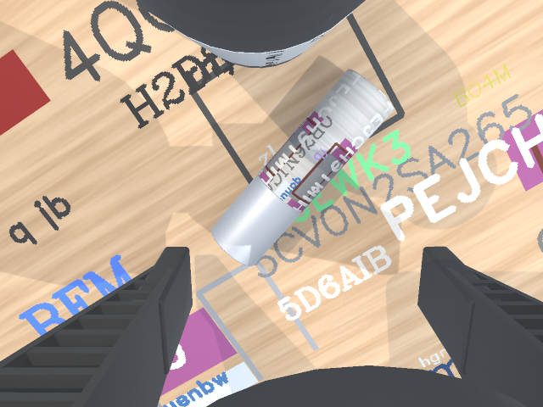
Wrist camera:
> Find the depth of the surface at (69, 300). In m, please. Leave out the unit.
0.156
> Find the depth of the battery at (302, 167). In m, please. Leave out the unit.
0.126
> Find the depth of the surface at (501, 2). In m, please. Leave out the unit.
0.132
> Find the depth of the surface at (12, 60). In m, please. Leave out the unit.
0.134
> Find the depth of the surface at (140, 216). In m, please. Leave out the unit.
0.148
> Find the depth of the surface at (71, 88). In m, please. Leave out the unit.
0.137
